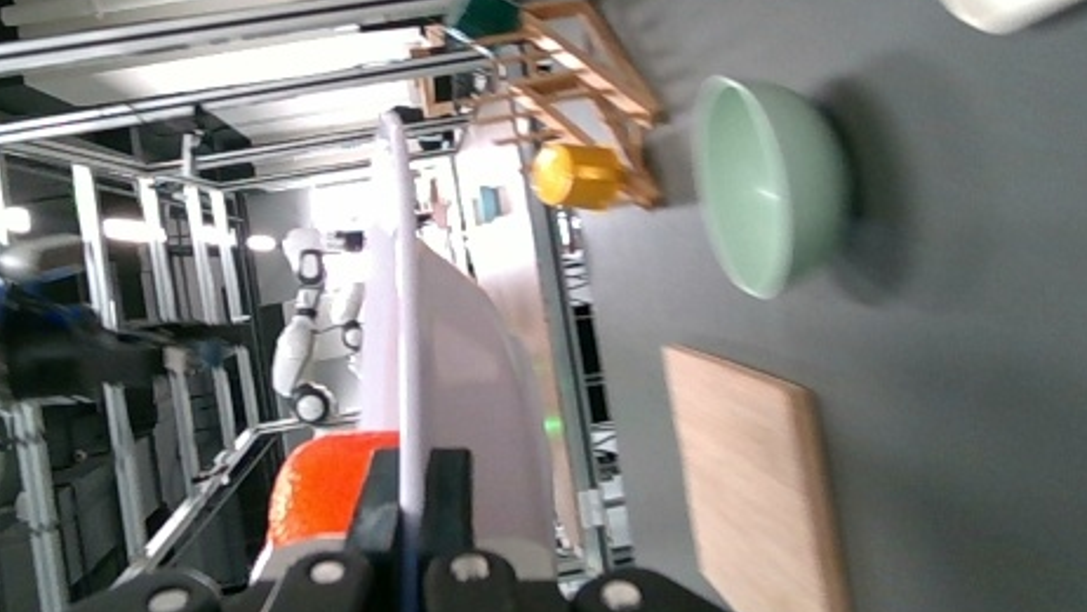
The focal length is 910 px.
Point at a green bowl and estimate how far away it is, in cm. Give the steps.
Pixel: (772, 137)
Edge pixels: (772, 83), (772, 295)
Size in pixels = 295 - 83 = 212 px
Actual size ≈ 12.3 cm
Distance from the camera = focal length * actual size / size in pixels = 910 * 12.3 / 212 = 52.8 cm
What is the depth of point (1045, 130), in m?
0.36
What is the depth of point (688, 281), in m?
0.89
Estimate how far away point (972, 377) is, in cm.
43.4
